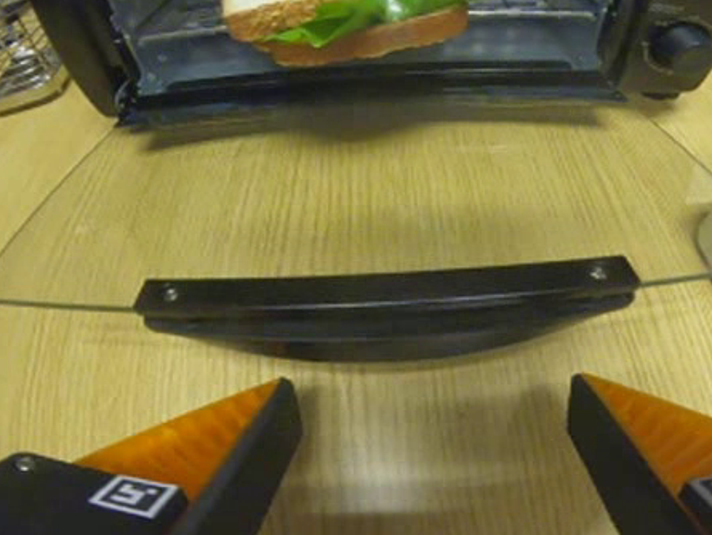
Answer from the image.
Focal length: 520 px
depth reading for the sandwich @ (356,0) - 183 millimeters
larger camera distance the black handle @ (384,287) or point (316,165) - Point (316,165)
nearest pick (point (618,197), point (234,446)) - Point (234,446)
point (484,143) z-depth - 263 millimeters
